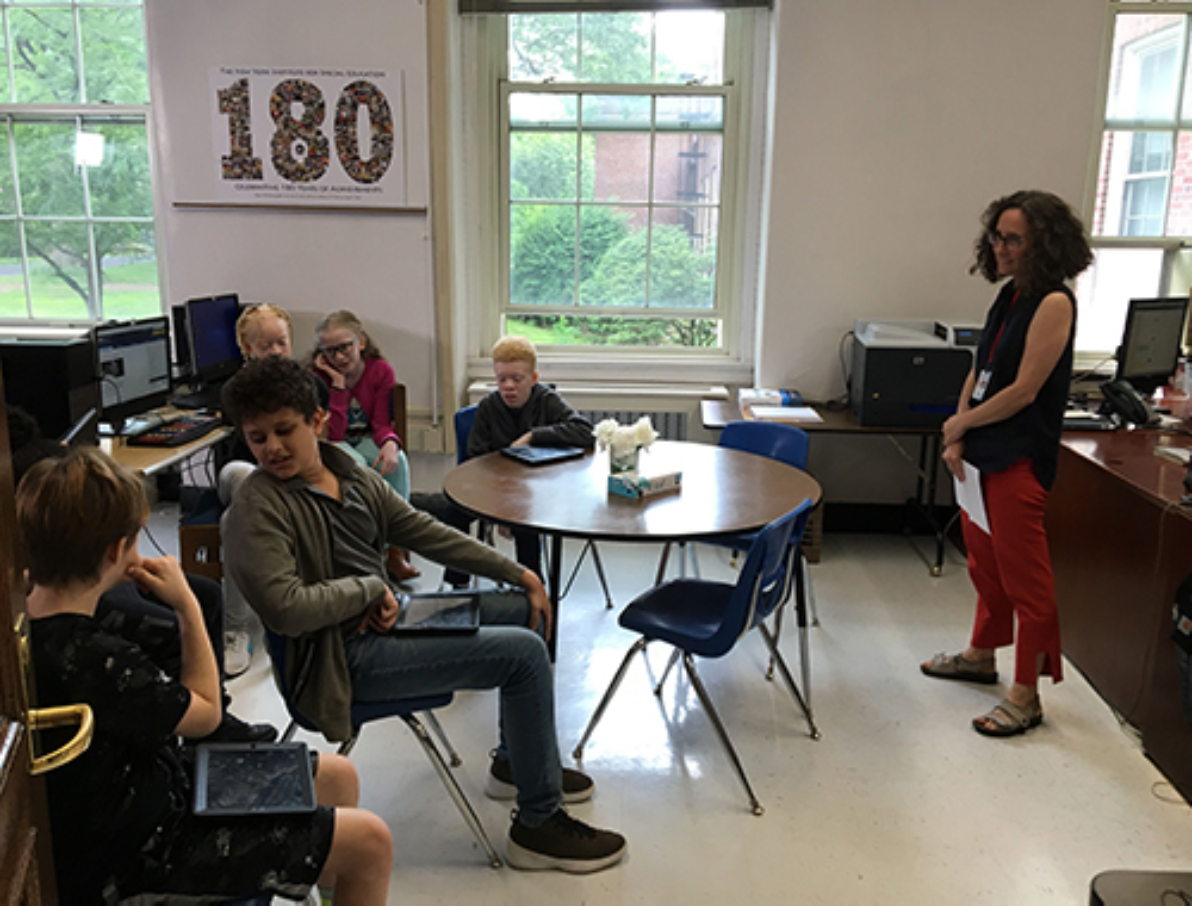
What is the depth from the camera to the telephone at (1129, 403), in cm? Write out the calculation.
Edges: (1100, 389), (1159, 420)
Physical size parallel to the image plane ≈ 26.4 cm
Apparent size = sqrt((1159 - 1100)^2 + (420 - 389)^2) = 67 px
Focal length ≈ 980 px
Distance from the camera = focal length * physical size / apparent size = 980 * 26.4 / 67 = 386.1 cm
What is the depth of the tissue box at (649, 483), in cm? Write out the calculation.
Edges: (607, 486), (681, 485)
Physical size parallel to the image plane ≈ 21.7 cm
Apparent size = sqrt((681 - 607)^2 + (486 - 485)^2) = 74 px
Distance from the camera = focal length * physical size / apparent size = 980 * 21.7 / 74 = 287.4 cm
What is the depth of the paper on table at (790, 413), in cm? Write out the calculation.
Edges: (751, 414), (820, 415)
Physical size parallel to the image plane ≈ 30.7 cm
Apparent size = sqrt((820 - 751)^2 + (415 - 414)^2) = 69 px
Distance from the camera = focal length * physical size / apparent size = 980 * 30.7 / 69 = 436.0 cm
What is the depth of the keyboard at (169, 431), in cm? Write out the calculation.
Edges: (132, 445), (218, 417)
Physical size parallel to the image plane ≈ 34.0 cm
Apparent size = sqrt((218 - 132)^2 + (445 - 417)^2) = 90 px
Distance from the camera = focal length * physical size / apparent size = 980 * 34.0 / 90 = 370.2 cm
